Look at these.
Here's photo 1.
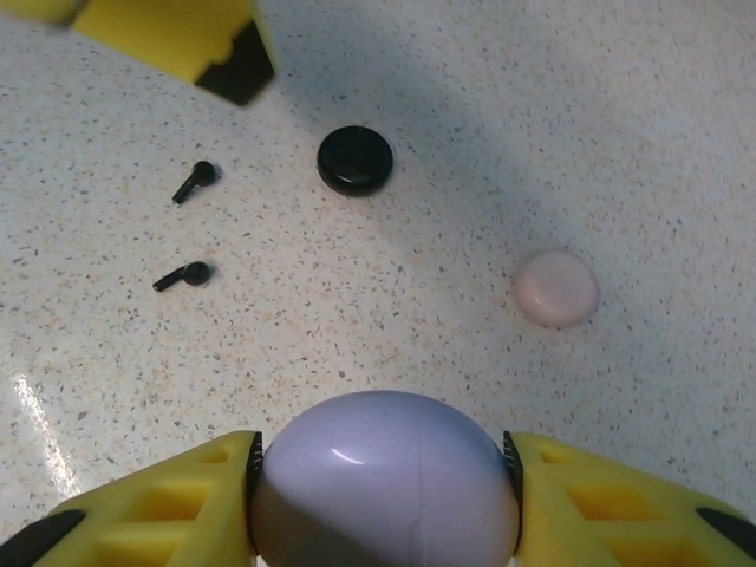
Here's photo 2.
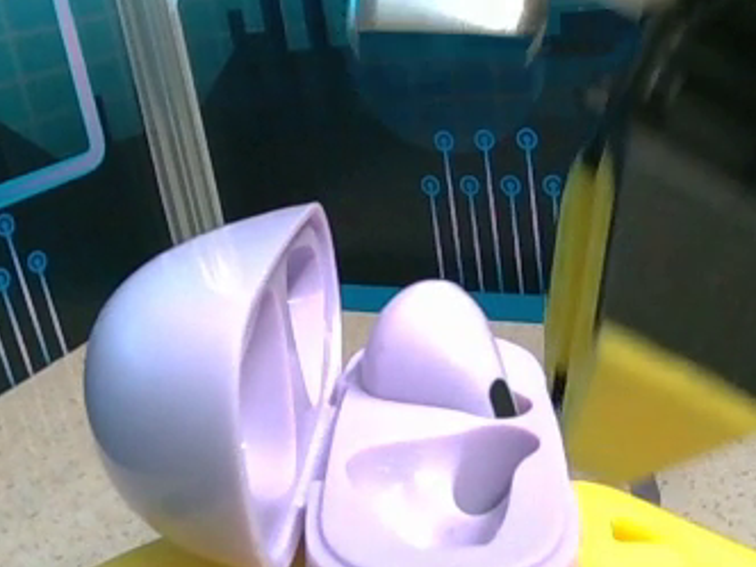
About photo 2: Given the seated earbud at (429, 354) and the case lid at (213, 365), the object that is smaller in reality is the seated earbud.
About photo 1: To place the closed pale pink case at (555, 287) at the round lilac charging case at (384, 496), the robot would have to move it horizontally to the left in the image.
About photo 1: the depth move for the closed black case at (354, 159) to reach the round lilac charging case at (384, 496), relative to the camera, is closer
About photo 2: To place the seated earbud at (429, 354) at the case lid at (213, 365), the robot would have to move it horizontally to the left in the image.
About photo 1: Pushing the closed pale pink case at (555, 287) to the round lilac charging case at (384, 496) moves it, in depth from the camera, closer
